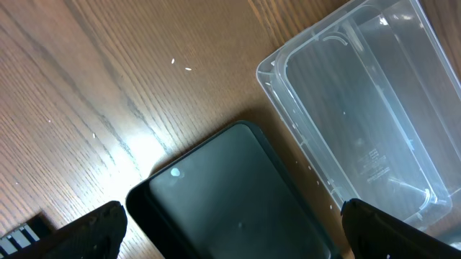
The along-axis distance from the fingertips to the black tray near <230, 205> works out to 17.8 cm.
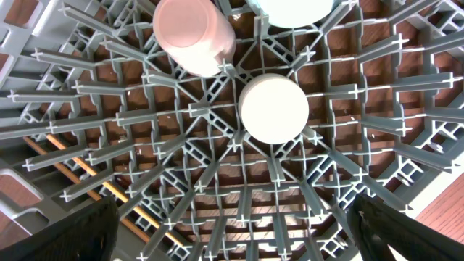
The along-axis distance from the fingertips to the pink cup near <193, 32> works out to 13.7 cm.
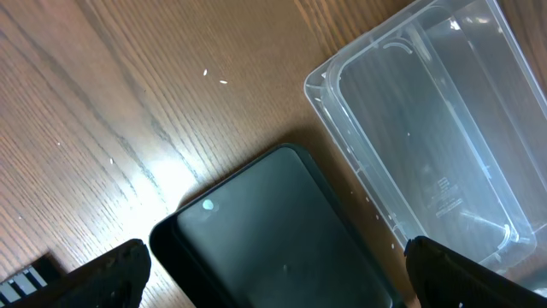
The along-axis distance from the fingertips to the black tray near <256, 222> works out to 18.5 cm.
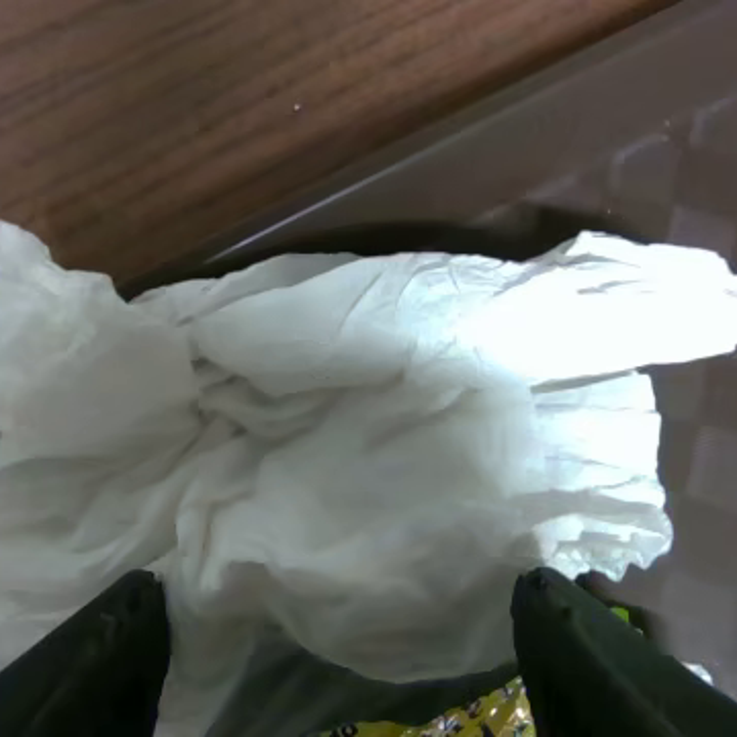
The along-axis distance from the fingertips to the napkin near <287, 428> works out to 1.7 cm.
